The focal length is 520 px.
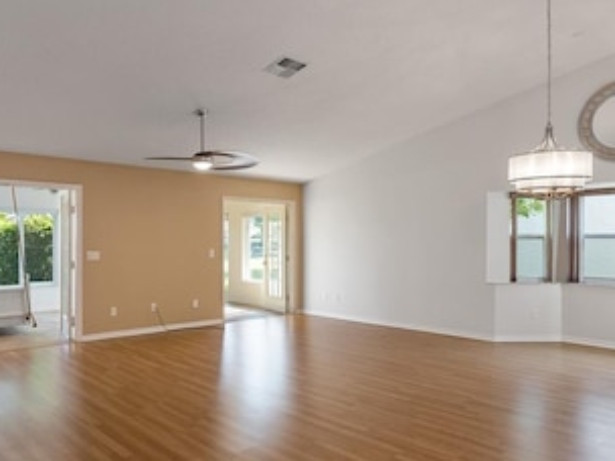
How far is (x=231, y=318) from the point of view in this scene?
30.0ft

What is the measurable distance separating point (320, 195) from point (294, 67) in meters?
4.75

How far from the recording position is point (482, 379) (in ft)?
16.9

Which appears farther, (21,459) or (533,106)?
(533,106)

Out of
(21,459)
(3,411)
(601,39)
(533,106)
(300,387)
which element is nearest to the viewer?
(21,459)

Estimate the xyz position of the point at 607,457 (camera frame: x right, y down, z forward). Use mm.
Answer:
(1865, 1430, 3284)

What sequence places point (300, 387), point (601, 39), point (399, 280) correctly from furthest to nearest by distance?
point (399, 280) → point (601, 39) → point (300, 387)

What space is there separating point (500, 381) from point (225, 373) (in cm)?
274

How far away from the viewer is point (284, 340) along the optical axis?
23.4 ft

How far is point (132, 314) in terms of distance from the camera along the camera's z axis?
7540 mm

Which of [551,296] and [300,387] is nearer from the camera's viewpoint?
[300,387]

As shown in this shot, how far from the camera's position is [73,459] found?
306cm

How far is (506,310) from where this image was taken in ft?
23.3

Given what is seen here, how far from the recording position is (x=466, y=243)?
7.39m

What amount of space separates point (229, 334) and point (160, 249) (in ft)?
5.64

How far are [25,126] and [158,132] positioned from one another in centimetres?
145

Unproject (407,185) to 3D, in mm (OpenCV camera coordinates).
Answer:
(1521, -689, 8142)

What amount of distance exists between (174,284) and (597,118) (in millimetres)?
6201

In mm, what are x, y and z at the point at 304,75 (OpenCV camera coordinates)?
(-51, -1540, 5242)

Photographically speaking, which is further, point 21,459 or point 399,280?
point 399,280

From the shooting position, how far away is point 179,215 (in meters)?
8.18

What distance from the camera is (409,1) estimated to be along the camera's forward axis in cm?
422

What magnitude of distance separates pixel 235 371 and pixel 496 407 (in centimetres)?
257
